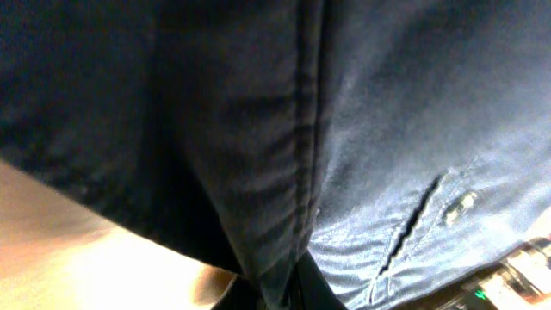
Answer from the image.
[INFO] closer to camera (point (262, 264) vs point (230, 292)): point (230, 292)
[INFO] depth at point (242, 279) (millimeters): 67
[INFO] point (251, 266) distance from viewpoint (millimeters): 73
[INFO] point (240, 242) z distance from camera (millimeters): 86
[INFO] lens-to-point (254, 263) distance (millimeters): 76
